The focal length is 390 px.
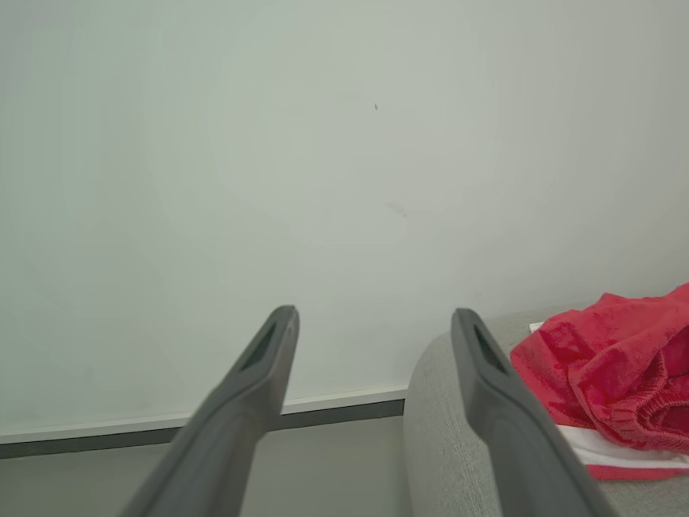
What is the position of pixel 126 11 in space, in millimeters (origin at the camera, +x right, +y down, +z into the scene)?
(-302, -341, 581)

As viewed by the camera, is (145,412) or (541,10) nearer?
(541,10)

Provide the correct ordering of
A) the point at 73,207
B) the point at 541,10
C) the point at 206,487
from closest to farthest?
the point at 206,487, the point at 541,10, the point at 73,207

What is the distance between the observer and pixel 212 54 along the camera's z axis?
0.594 m

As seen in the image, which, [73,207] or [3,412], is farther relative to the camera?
[3,412]

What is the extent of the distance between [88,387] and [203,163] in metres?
0.523

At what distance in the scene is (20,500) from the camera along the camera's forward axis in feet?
2.424

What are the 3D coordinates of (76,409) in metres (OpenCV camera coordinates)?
(-0.554, 0.313, 0.811)

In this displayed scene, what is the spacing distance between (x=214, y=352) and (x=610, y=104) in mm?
801

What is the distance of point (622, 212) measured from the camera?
631 millimetres

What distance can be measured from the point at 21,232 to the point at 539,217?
34.47 inches

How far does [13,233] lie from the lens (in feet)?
2.273

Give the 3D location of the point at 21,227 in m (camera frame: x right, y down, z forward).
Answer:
(-0.541, -0.050, 0.688)

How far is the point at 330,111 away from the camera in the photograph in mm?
609

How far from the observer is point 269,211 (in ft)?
2.174

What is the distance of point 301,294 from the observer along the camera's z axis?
708 mm

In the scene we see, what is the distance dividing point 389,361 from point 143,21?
665 millimetres

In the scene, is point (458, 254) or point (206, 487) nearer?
point (206, 487)

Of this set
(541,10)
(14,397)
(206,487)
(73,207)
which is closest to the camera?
(206,487)

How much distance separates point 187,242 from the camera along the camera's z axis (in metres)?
0.685

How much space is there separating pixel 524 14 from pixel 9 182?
0.831 m

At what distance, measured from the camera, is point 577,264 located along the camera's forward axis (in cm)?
66.6

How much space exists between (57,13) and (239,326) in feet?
1.743
